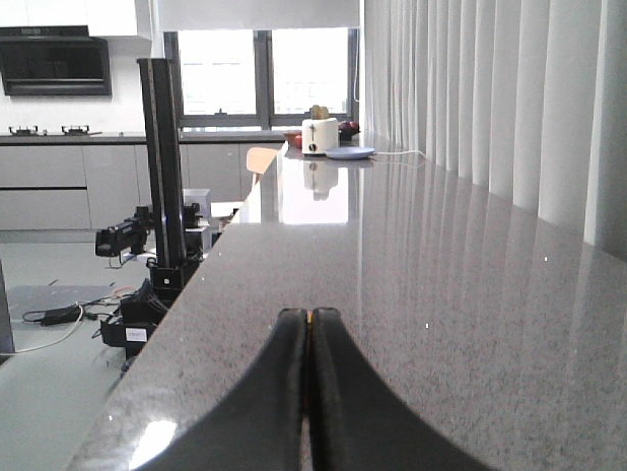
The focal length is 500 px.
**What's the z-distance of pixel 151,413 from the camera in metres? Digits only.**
0.419

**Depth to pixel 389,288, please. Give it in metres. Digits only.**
0.676

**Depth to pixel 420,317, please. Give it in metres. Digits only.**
0.589

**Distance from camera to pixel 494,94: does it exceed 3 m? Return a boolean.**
false

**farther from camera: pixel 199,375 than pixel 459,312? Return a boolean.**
false

